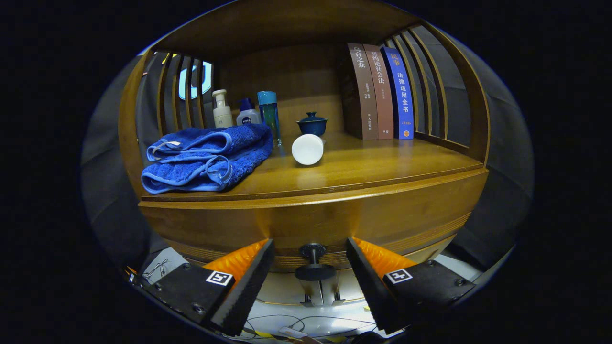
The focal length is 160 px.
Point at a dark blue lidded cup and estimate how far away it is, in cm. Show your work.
Pixel: (312, 124)
Opposite edges: (297, 121), (326, 125)
Size in pixels = √((326 − 297)² + (125 − 121)²) = 29 px
Physical size ≈ 6.4 cm
Distance from the camera = focal length × physical size / size in pixels = 160 × 6.4 / 29 = 35.3 cm
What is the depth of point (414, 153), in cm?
19.2
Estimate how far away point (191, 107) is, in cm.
25.5
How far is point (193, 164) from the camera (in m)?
0.135
